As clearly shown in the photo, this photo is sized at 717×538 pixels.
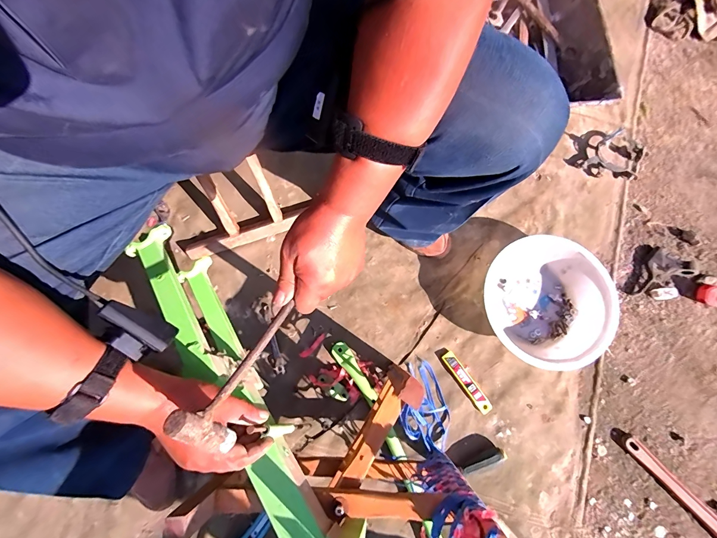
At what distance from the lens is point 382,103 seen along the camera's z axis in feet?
0.882

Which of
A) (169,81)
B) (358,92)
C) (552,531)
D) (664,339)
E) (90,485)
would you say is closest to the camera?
(169,81)

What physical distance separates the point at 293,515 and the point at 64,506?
0.587 m

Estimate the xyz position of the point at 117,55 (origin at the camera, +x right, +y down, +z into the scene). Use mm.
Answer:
(-121, -107, 169)

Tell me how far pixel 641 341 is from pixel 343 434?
639mm

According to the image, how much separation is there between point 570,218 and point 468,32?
64.5 cm

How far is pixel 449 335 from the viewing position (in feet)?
2.293

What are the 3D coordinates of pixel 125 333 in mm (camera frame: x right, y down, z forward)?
(-221, 61, 318)

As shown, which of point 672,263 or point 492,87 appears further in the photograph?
point 672,263

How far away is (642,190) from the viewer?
2.544ft

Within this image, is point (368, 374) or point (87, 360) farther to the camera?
point (368, 374)

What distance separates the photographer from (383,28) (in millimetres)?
242

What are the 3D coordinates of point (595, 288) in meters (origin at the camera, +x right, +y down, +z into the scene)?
(0.475, 0.039, 0.673)

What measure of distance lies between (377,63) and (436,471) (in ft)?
1.809

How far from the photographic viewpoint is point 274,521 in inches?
15.01

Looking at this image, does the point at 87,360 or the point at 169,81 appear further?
the point at 87,360

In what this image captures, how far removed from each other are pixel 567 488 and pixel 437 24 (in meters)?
0.789

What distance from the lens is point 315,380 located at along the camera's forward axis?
0.678m

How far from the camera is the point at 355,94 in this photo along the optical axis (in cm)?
28.4

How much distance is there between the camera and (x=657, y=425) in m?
0.652

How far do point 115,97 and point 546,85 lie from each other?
327 millimetres

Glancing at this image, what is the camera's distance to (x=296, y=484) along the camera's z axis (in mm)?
399

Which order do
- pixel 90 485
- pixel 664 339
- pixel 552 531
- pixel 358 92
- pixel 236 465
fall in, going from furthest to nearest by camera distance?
pixel 664 339, pixel 552 531, pixel 90 485, pixel 236 465, pixel 358 92
